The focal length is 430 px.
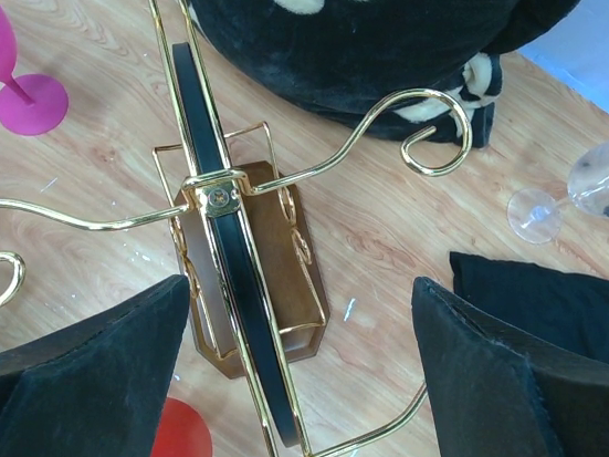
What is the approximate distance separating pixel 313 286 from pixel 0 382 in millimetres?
380

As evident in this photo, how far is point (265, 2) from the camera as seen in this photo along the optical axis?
31.4cm

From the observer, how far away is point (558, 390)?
60 mm

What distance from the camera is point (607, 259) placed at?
1.628 ft

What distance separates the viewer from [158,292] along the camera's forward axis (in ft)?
0.419

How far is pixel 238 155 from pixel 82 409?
1.387ft

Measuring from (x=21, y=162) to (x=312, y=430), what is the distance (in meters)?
0.416

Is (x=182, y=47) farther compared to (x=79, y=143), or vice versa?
(x=79, y=143)

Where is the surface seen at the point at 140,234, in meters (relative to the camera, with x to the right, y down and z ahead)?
(-0.173, 0.006, 0.459)

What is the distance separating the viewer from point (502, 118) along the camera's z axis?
53.1cm

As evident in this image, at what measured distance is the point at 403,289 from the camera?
1.536ft

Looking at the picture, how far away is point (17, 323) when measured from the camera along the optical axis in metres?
0.427

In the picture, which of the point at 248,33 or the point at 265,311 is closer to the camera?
the point at 265,311

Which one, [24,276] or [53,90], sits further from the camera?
[53,90]

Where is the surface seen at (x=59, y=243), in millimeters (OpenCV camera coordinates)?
(-254, 16, 449)

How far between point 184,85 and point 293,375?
32.8cm

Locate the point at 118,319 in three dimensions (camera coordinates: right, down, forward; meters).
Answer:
(-0.044, 0.022, 0.104)

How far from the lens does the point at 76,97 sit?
0.489 metres

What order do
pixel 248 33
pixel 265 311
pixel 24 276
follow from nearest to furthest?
pixel 265 311 → pixel 248 33 → pixel 24 276

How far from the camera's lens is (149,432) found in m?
0.118

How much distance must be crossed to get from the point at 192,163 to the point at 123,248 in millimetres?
315

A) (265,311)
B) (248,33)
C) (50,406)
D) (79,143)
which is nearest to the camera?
(50,406)

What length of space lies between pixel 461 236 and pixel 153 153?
0.359 metres
